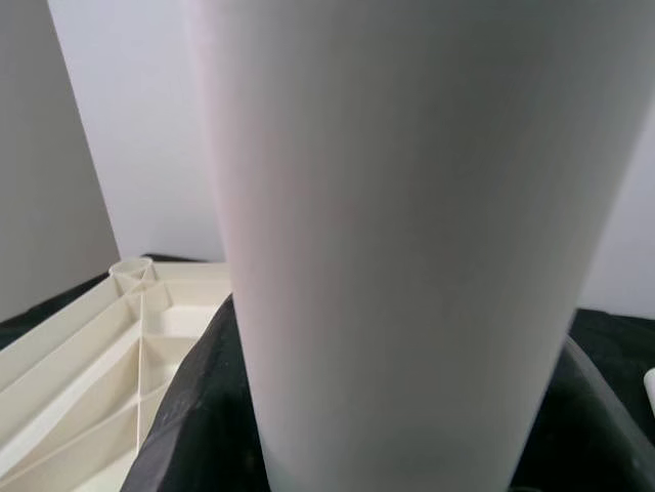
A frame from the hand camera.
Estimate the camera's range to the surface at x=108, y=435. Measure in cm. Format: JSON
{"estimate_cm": 31.2}
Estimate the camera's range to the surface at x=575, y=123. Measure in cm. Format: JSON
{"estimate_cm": 4.1}
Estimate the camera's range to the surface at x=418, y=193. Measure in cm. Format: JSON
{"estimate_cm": 4.3}
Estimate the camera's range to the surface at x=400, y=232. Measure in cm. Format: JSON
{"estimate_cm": 4.5}
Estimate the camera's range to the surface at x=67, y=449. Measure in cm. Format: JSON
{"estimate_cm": 29.8}
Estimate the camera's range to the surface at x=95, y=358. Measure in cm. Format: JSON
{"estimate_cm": 41.4}
